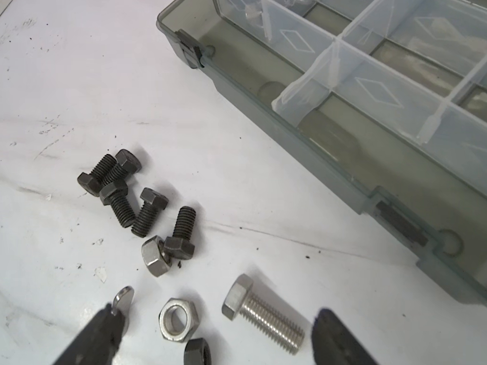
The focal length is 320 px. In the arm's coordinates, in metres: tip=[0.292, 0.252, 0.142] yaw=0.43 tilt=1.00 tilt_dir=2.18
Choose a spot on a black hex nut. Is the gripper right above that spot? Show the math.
Black hex nut: at (199, 364)
Where the gripper would land: (259, 328)
Error right in the image ≈ -0.037 m
Error up in the image ≈ -0.017 m
Image right, in the arm's axes = (cos(yaw), sin(yaw)) = (cos(0.43), sin(0.43)) = (0.909, 0.417)
Image up, in the arm's axes = (-sin(yaw), cos(yaw)) = (-0.417, 0.909)
Move = error right × image right + error up × image up = -0.037 × (0.909, 0.417) + (-0.017) × (-0.417, 0.909) = (-0.027, -0.031) m
Goal = tip + move = (0.292, 0.252) + (-0.027, -0.031) = (0.265, 0.221) m
Distance to move = √((-0.027)² + (-0.031)²) = 0.041 m
Lined up (within 0.02 m)? 0.041 ≥ 0.02, so no
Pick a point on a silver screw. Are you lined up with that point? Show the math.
Silver screw: at (243, 303)
Where the gripper would land: (259, 328)
Error right in the image ≈ -0.008 m
Error up in the image ≈ 0.013 m
Image right, in the arm's axes = (cos(yaw), sin(yaw)) = (cos(0.43), sin(0.43)) = (0.909, 0.417)
Image up, in the arm's axes = (-sin(yaw), cos(yaw)) = (-0.417, 0.909)
Move = error right × image right + error up × image up = -0.008 × (0.909, 0.417) + 0.013 × (-0.417, 0.909) = (-0.013, 0.008) m
Goal = tip + move = (0.292, 0.252) + (-0.013, 0.008) = (0.279, 0.260) m
Distance to move = √((-0.013)² + 0.008²) = 0.015 m
Lined up (within 0.02 m)? 0.015 < 0.02, so yes
